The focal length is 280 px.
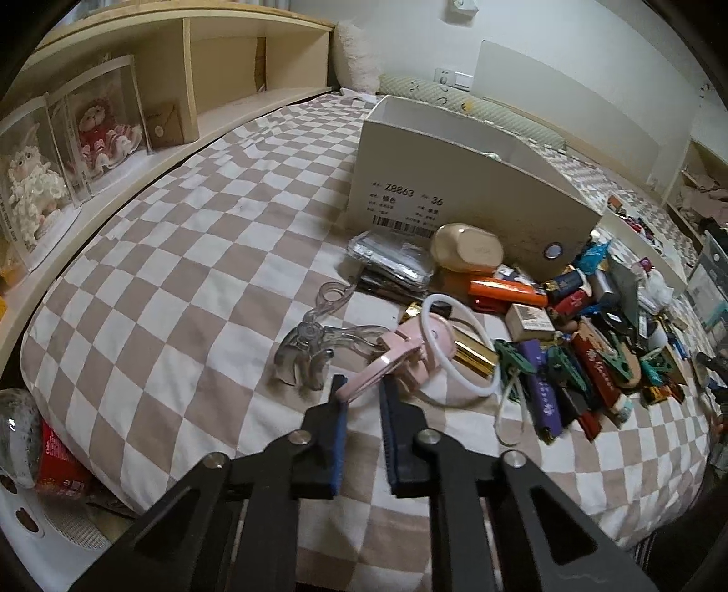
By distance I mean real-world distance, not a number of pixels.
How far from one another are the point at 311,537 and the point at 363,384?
9.1 centimetres

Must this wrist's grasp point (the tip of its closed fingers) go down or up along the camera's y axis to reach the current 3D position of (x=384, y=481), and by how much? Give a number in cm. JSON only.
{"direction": "down", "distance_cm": 5.6}

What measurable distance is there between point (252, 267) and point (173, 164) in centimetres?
31.2

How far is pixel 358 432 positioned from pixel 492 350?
0.125 meters

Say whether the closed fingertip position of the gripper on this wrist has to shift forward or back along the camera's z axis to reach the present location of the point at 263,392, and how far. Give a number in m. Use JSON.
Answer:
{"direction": "forward", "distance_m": 0.024}

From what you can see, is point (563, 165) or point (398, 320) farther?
point (563, 165)

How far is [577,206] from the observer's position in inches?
7.91

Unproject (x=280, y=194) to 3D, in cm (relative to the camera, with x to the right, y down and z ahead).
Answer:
(-9.4, -13.9, 29.9)

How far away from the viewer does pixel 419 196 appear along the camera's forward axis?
0.238 metres

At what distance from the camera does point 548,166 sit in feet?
0.985

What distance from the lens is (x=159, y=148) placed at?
34.6cm

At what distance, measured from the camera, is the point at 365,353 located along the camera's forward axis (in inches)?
7.23

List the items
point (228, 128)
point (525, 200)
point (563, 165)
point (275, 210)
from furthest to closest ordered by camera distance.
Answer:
point (563, 165), point (228, 128), point (275, 210), point (525, 200)

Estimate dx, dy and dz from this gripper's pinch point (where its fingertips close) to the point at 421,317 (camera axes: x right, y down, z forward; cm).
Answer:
(3.7, -3.2, 3.6)

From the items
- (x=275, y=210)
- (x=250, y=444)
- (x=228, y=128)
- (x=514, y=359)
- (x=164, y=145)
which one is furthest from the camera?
(x=228, y=128)

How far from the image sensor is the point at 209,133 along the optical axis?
384 mm

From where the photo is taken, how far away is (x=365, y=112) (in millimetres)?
647

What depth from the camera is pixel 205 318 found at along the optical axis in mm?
179

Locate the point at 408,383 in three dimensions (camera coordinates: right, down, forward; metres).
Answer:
(0.028, 0.042, 0.163)

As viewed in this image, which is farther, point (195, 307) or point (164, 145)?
point (164, 145)

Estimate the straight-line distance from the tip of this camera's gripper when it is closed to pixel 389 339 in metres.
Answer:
0.037

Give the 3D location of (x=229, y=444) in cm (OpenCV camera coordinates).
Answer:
(-7.4, 7.3, 13.1)

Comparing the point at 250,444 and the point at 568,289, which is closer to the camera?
the point at 250,444

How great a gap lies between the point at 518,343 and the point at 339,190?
0.879ft

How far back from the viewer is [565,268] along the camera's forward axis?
0.260 m

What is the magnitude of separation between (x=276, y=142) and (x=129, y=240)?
0.314m

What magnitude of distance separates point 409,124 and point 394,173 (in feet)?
0.985
